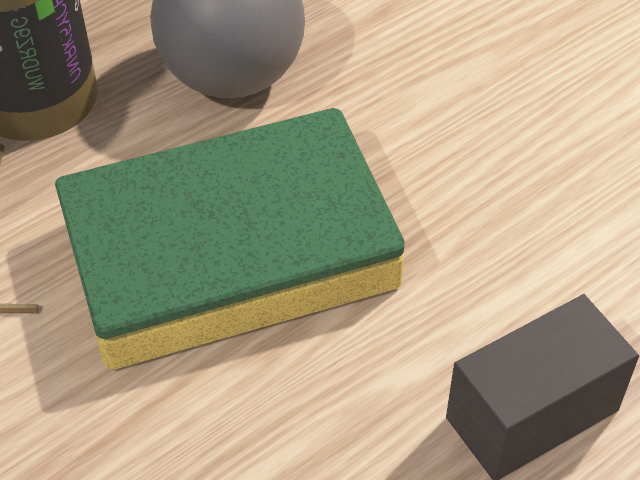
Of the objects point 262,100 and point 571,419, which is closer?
point 571,419

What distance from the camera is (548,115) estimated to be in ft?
1.50

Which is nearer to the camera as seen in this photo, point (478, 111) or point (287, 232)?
point (287, 232)

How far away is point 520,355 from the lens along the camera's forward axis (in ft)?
1.16

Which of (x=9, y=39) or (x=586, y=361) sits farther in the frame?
(x=9, y=39)

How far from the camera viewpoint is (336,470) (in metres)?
0.37

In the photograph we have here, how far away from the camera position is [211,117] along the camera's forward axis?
456 millimetres

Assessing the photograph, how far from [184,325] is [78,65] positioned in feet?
0.38

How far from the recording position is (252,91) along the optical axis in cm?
44.4

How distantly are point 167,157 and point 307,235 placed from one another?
58 mm

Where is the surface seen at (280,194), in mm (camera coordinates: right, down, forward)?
(-13, -15, 401)

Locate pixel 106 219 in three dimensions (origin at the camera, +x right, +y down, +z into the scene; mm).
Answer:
(-69, -7, 395)

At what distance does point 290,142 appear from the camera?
1.361 feet

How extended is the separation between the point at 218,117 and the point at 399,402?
138 mm

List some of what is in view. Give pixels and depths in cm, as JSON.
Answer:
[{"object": "sponge", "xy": [228, 236], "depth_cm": 39.0}]

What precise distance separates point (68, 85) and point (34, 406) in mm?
123

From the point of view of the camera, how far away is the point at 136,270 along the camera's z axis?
382 millimetres

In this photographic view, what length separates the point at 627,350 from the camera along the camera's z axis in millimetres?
353
